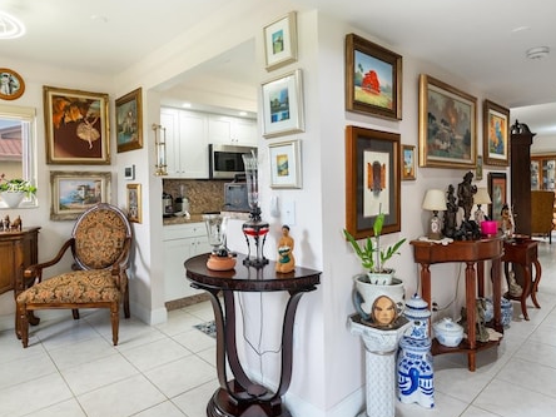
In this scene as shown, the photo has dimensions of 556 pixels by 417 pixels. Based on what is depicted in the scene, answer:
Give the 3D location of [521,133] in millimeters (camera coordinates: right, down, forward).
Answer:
(3369, -1053, 4993)

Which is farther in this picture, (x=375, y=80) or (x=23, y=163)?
(x=23, y=163)

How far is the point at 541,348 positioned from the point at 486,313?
1.48 ft

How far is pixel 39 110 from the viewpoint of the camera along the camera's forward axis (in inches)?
131

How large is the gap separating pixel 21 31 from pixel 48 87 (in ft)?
4.61

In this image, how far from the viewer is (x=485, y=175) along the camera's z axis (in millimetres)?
3685

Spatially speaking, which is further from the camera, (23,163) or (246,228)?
(23,163)

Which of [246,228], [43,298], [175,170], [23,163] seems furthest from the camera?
[175,170]

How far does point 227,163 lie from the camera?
175 inches

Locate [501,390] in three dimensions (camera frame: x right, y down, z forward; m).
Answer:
(1.38, 1.12, 2.32)

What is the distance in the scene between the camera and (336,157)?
1907mm

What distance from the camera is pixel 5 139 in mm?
3293

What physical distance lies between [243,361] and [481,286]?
223cm

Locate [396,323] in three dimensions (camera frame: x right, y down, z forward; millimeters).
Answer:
(601, 582, 1879)

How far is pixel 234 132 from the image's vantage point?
4.57m

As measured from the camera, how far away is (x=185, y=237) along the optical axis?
3.89 metres

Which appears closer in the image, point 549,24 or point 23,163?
point 549,24

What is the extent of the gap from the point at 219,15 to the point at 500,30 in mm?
1749

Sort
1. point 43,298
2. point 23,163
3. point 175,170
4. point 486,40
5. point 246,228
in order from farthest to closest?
point 175,170 > point 23,163 > point 43,298 > point 486,40 > point 246,228

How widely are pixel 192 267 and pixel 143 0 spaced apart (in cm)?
168

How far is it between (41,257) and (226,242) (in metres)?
2.33

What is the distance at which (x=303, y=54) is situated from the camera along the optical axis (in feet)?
6.09

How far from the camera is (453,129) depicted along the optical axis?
297cm
